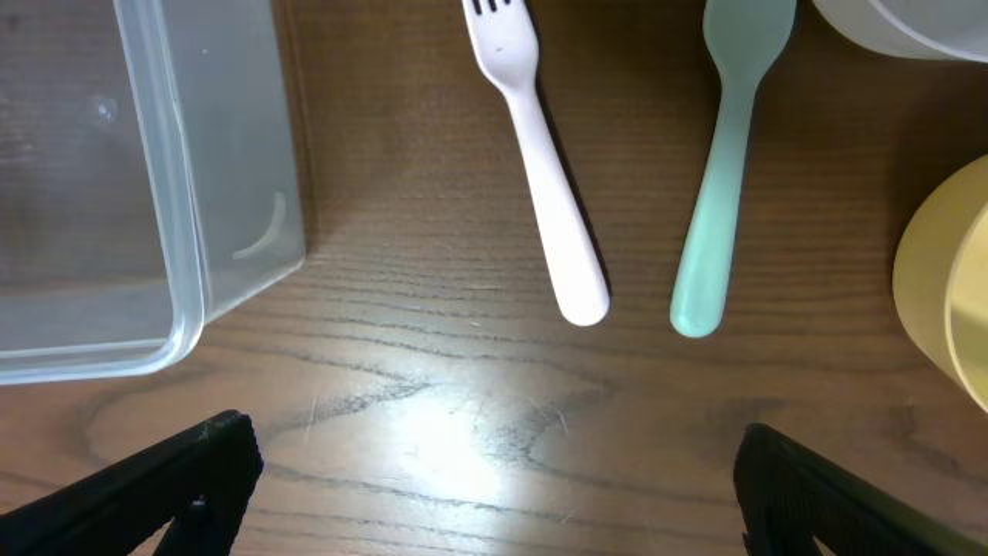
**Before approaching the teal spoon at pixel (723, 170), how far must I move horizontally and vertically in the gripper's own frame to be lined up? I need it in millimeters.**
95 mm to the right, then 26 mm up

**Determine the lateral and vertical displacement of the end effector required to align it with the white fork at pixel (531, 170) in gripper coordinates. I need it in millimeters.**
17 mm to the right, then 24 mm up

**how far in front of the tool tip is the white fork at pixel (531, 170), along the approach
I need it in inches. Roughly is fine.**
5 in

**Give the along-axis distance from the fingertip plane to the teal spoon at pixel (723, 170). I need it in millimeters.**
133 mm

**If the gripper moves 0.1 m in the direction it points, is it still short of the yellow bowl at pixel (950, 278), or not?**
no

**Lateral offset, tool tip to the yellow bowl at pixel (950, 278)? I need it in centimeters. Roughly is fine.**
16 cm to the right

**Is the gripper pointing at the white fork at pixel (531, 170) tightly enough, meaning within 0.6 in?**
no

